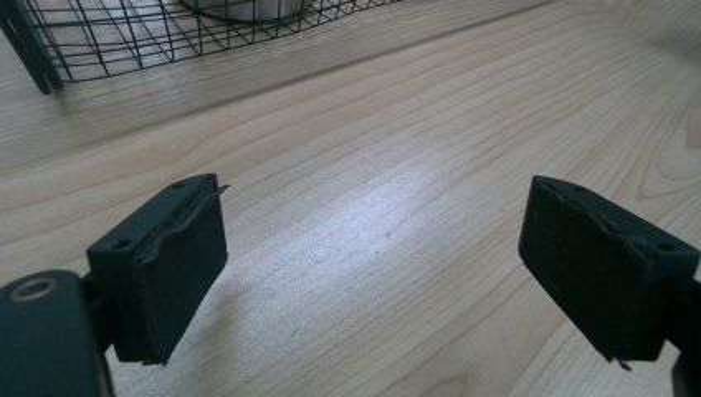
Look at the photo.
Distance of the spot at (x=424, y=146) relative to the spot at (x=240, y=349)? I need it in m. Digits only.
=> 0.117
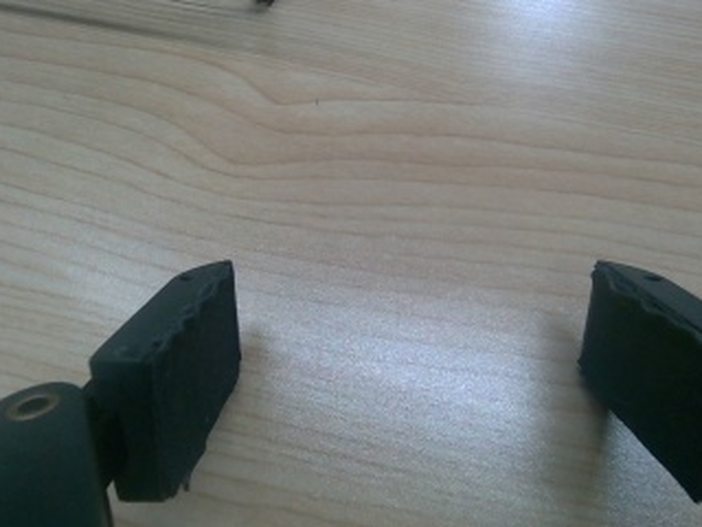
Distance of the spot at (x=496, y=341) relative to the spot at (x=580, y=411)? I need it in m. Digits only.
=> 0.022
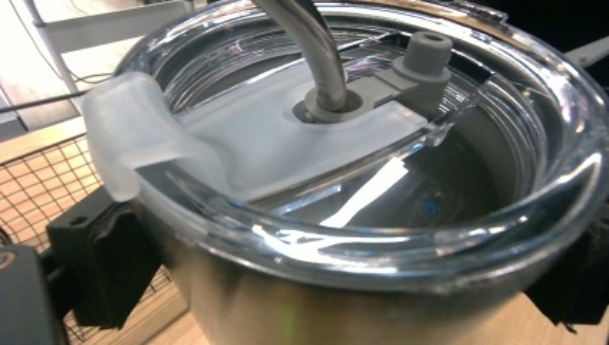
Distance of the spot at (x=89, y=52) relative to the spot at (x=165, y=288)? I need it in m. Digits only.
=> 2.614
